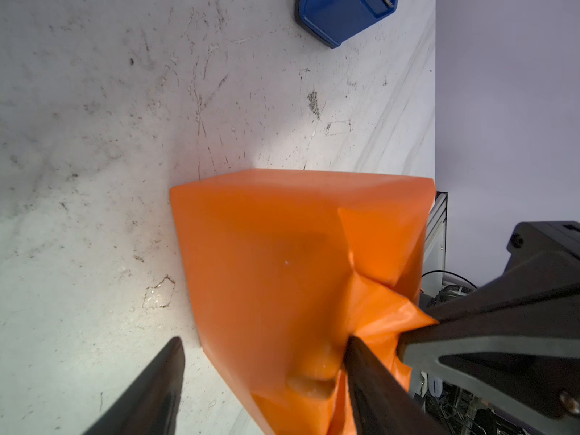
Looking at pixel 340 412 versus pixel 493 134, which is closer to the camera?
pixel 340 412

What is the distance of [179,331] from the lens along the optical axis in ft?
0.607

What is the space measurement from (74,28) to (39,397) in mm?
192

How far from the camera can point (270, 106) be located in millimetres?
213

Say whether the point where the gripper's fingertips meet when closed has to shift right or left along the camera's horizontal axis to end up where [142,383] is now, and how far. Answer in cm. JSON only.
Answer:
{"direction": "left", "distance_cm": 3.3}

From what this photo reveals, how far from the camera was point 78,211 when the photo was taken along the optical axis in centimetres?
12.7

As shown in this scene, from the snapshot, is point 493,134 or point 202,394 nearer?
point 202,394

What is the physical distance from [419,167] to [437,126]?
0.434 feet

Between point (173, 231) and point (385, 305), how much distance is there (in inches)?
5.55

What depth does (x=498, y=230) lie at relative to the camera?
63.2 cm

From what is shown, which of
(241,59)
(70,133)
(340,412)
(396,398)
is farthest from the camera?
(241,59)

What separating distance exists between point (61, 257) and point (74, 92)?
84 millimetres

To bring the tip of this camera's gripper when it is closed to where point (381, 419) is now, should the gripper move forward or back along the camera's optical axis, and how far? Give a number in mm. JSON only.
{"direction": "back", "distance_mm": 23}

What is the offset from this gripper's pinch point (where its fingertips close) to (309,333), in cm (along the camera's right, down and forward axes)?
(1.7, -0.8, 0.2)

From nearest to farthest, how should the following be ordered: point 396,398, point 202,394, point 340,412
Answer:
point 396,398
point 340,412
point 202,394

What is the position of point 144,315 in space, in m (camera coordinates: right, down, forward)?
(-0.103, 0.065, 0.163)

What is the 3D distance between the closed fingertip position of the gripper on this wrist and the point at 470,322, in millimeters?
89

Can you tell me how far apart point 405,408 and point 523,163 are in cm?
64.1

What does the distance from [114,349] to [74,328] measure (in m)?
0.029

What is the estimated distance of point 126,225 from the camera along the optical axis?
0.479ft

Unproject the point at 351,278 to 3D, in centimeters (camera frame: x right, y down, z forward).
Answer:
(1.9, 1.9, 8.3)

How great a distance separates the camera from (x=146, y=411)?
64 millimetres

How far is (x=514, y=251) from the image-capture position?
151 millimetres

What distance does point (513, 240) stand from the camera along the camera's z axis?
6.04 inches

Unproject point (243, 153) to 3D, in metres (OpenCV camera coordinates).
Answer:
(-0.040, -0.050, 0.200)

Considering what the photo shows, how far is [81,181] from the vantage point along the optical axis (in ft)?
0.413

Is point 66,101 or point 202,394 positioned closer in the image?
point 66,101
